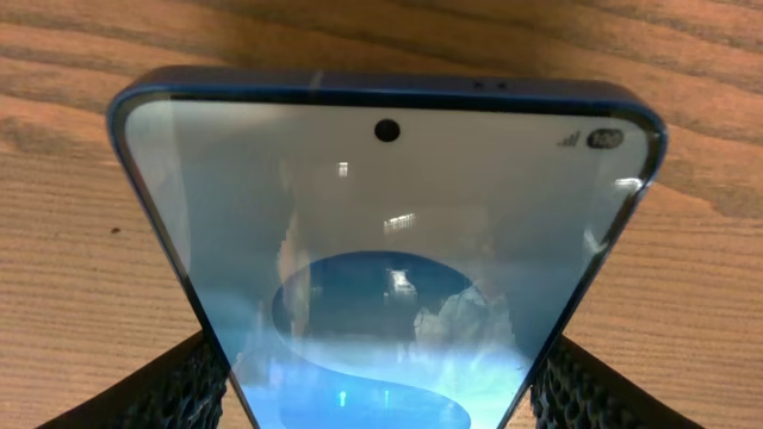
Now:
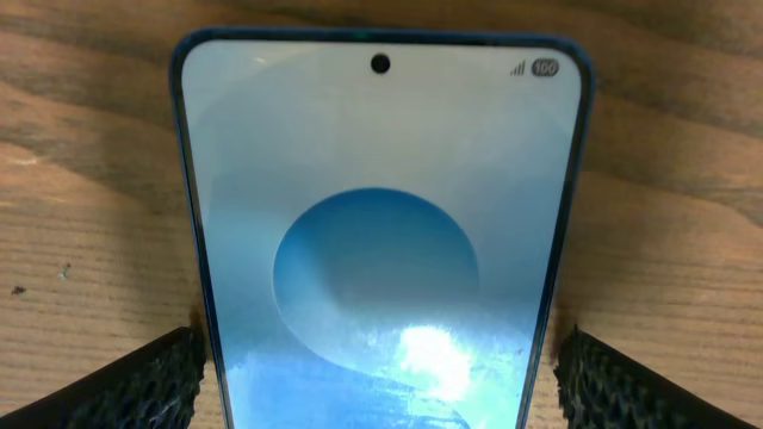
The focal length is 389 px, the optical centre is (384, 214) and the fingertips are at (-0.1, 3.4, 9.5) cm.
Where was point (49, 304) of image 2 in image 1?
[135, 242]
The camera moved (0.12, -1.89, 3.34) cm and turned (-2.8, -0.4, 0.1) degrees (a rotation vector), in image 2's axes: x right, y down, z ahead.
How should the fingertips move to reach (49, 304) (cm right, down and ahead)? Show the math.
Same point in image 1: (135, 242)
Lens distortion: small
With the camera's turn undone = (135, 242) rotated by (2.8, 0.4, -0.1) degrees = (139, 223)
Parallax in x = 139 - 49 = 90 px
Pixels from centre = 139 - 384 = -245 px
Depth = (focal length * move right - pixels from centre * move ahead) / parallax = (389 * 0.12 - (-245) * 3.34) / 90 = (46.68 - (-818.3)) / 90 = 864.98 / 90 = 9.6 cm
Right of the camera = (x - centre x) * depth / focal length = (49 - 384) * 9.6 / 389 = -8.3 cm
Down from the camera = (y - centre y) * depth / focal length = (304 - 214) * 9.6 / 389 = 2.2 cm
Offset = (right, down, depth) - fingertips = (-8.3, 2.2, 9.6) - (-0.1, 3.4, 9.5) = (-8.2, -1.2, 0.1) cm
Is that point where the fingertips would close? no
